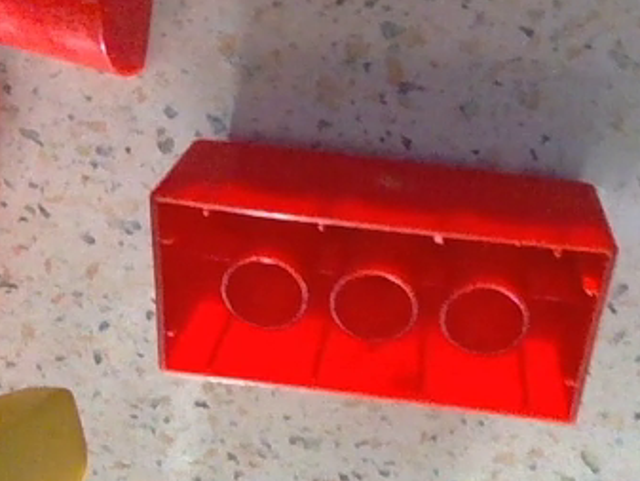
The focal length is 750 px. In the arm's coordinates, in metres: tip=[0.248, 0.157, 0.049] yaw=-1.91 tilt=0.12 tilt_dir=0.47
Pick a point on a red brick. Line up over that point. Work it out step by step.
Red brick: at (382, 278)
Spot straight below the gripper: (410, 324)
Offset right in the image ≈ -0.005 m
Offset up in the image ≈ 0.007 m
Image right, in the arm's axes = (cos(yaw), sin(yaw)) = (cos(-1.91), sin(-1.91)) = (-0.333, -0.943)
Image up, in the arm's axes = (-sin(yaw), cos(yaw)) = (0.943, -0.333)
Move = offset right × image right + offset up × image up = -0.005 × (-0.333, -0.943) + 0.007 × (0.943, -0.333) = (0.008, 0.002) m
New position = tip + move = (0.248, 0.157) + (0.008, 0.002) = (0.256, 0.159) m
Distance to move = √(0.008² + 0.002²) = 0.008 m
Lined up before the move (within 0.02 m)? 0.008 < 0.02, so yes
